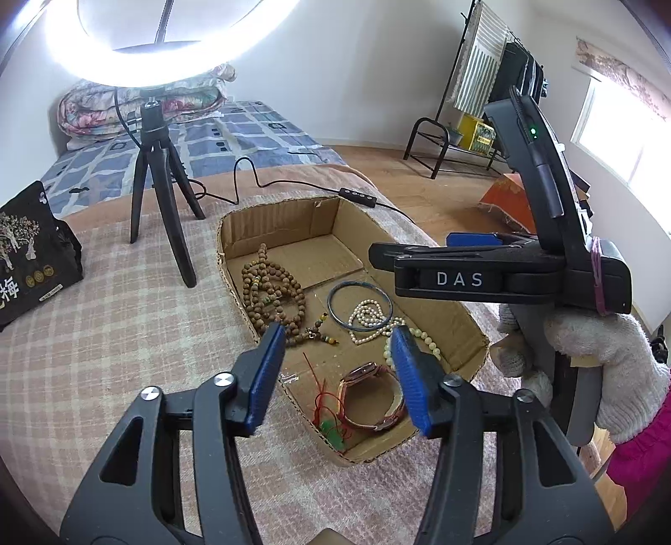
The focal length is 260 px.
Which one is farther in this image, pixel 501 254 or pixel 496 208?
pixel 496 208

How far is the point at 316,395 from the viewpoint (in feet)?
0.651

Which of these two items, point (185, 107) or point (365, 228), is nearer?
point (365, 228)

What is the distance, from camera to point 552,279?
7.8 centimetres

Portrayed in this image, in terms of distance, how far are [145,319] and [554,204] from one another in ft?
1.094

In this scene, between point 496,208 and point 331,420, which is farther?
point 496,208

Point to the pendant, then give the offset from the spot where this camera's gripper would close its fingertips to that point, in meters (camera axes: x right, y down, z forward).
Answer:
(334, 434), offset (-0.001, 0.098, 0.040)

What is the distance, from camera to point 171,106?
2.282ft

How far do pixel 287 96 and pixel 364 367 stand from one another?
1.638 metres

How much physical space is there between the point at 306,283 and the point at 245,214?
4.11 inches

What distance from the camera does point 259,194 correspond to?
0.420m

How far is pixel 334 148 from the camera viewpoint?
66.16 inches

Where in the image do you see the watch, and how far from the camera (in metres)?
(373,396), 0.203 metres

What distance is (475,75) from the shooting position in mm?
1287

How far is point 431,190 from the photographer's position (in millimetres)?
1492

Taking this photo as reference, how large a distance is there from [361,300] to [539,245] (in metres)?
0.204

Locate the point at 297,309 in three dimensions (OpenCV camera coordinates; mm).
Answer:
(-40, 46, 260)

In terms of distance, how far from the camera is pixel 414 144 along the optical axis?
1.979m

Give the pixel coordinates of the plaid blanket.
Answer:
(105, 319)

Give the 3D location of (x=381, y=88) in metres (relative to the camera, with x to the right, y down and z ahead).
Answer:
(0.335, -1.279, 1.548)
